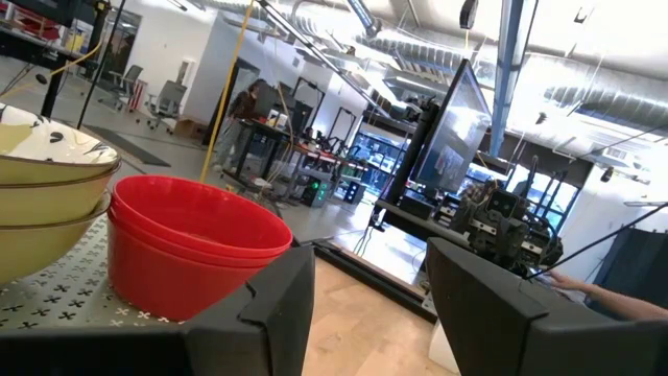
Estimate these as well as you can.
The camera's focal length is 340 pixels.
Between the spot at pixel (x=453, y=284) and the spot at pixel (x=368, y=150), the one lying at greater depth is the spot at pixel (x=368, y=150).
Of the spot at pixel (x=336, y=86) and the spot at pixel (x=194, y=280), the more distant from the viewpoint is the spot at pixel (x=336, y=86).
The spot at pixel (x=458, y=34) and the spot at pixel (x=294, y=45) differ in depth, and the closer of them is the spot at pixel (x=458, y=34).
